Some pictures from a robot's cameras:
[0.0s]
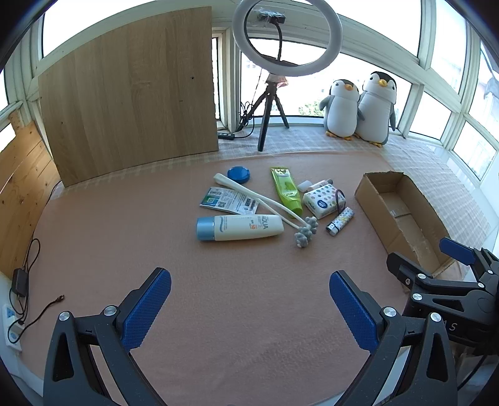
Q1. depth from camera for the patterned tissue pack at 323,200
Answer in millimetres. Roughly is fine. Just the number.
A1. 348

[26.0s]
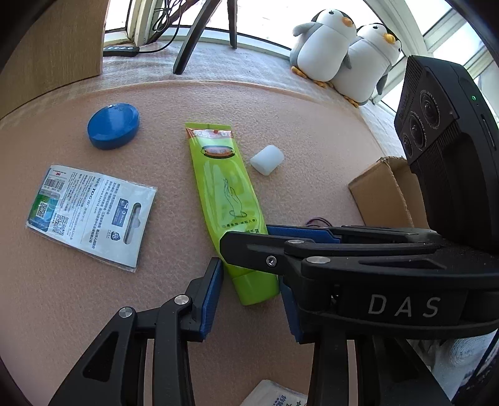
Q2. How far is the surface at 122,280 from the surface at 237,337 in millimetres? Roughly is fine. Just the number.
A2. 85

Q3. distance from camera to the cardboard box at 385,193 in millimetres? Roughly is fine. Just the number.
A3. 178

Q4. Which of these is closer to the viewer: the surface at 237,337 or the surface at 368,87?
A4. surface at 237,337

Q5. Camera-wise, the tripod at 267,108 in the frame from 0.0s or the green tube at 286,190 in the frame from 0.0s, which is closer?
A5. green tube

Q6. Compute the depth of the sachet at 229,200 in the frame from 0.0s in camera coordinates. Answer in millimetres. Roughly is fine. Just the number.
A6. 367

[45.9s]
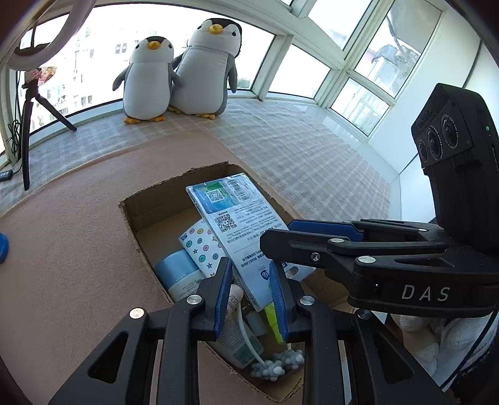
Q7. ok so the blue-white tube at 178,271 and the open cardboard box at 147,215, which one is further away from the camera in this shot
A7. open cardboard box

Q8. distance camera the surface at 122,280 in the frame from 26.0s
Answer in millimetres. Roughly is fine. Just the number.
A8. 96

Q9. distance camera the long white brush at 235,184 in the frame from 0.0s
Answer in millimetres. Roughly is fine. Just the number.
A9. 380

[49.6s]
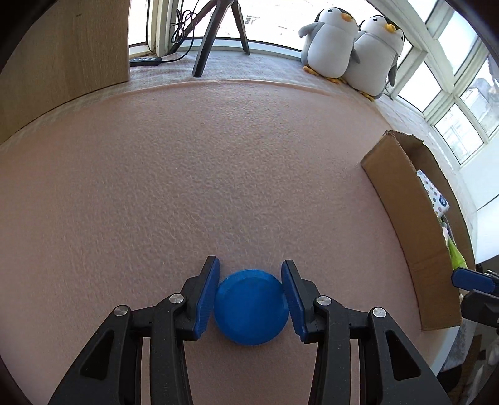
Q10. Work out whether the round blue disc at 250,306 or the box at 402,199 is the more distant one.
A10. box

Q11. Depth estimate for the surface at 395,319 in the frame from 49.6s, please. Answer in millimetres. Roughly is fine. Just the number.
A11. 137

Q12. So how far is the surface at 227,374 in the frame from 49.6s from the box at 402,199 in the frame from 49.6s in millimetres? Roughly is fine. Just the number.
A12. 238

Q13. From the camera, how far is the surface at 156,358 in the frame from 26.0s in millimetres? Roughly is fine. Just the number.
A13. 42

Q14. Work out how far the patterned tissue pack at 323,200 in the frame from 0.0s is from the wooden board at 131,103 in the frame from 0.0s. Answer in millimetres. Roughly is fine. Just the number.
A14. 501

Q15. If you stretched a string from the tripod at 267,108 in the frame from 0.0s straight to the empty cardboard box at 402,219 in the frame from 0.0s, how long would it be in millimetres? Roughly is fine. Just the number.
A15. 447

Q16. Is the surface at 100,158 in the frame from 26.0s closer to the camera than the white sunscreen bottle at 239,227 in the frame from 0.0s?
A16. yes

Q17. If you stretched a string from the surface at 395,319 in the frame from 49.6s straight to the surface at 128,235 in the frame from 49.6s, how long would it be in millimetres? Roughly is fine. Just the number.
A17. 262

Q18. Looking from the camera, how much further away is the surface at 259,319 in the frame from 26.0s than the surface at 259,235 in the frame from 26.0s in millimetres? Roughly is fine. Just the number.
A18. 27

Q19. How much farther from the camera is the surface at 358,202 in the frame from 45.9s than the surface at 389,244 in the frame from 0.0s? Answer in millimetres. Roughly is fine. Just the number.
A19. 194

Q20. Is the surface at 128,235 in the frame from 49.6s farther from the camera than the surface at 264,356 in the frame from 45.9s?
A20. no

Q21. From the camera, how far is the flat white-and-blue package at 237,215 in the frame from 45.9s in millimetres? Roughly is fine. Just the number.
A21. 142

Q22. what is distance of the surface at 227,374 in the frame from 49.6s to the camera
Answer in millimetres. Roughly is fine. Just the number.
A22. 94

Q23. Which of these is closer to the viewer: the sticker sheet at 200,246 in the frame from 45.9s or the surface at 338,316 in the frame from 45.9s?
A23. surface at 338,316 in the frame from 45.9s

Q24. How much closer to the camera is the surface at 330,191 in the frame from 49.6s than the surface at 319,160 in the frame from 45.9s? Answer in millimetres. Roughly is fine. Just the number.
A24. 369

